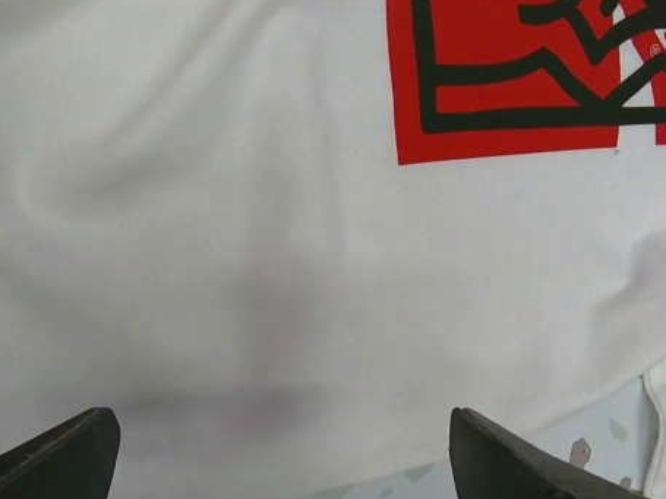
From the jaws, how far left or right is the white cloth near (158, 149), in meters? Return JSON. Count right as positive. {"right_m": -0.041}
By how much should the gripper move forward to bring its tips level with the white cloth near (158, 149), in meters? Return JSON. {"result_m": 0.086}
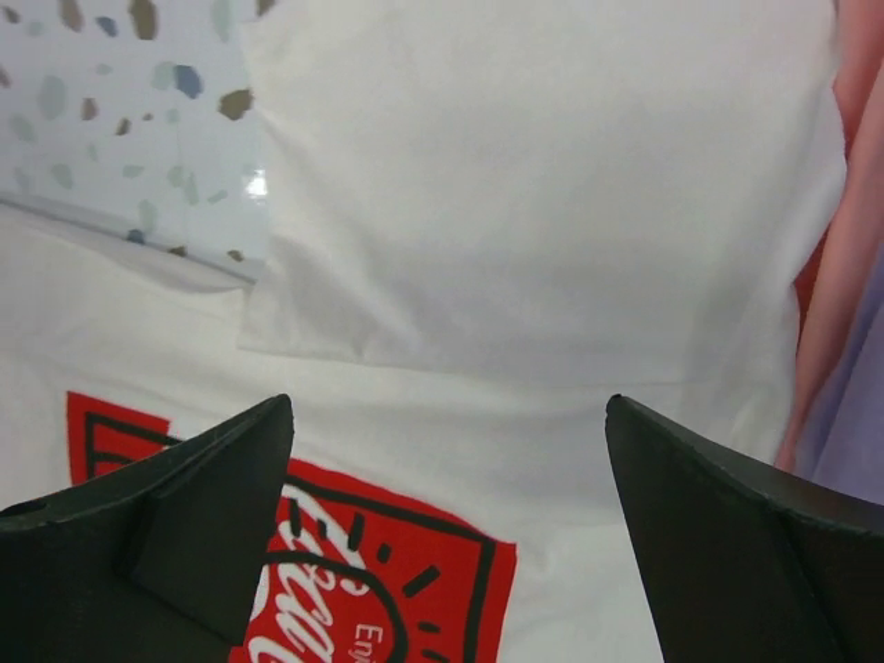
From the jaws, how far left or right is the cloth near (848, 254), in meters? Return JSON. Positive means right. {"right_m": 0.115}
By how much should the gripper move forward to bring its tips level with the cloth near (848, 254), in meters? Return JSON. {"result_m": 0.036}
